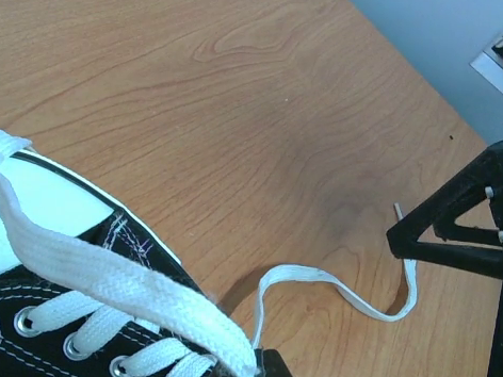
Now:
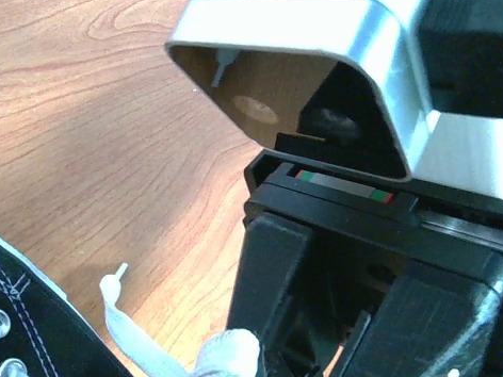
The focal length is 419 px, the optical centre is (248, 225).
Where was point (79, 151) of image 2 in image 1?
[188, 152]
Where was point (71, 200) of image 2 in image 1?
[183, 191]
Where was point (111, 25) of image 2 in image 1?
[212, 49]
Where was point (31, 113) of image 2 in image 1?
[150, 122]
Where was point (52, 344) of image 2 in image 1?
hidden
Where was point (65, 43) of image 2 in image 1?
[175, 66]
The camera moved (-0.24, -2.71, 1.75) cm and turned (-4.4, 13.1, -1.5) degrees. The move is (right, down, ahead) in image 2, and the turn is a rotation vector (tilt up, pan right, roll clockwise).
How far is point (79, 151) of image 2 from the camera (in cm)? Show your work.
Same point in image 1: (188, 152)
Lens distortion: small
Corrected for the turn = (188, 152) rotated by (4.4, -13.1, 1.5) degrees = (86, 110)
Disparity in y = 110 − 151 = -41 px
Pixels from centre = 110 − 225 = -115 px
Depth = (focal length × move down − pixels from centre × move ahead) / disparity = (419 × (-2.71) − (-115) × 1.75) / (-41) = (-1135.49 − (-201.25)) / (-41) = -934.24 / (-41) = 22.8 cm
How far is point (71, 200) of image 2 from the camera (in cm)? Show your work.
Same point in image 1: (183, 191)
Lens distortion: small
Corrected for the turn = (183, 191) rotated by (4.4, -13.1, 1.5) degrees = (80, 152)
Disparity in y = 152 − 200 = -48 px
Pixels from centre = 152 − 225 = -73 px
Depth = (focal length × move down − pixels from centre × move ahead) / disparity = (419 × (-2.71) − (-73) × 1.75) / (-48) = (-1135.49 − (-127.75)) / (-48) = -1007.74 / (-48) = 21.0 cm
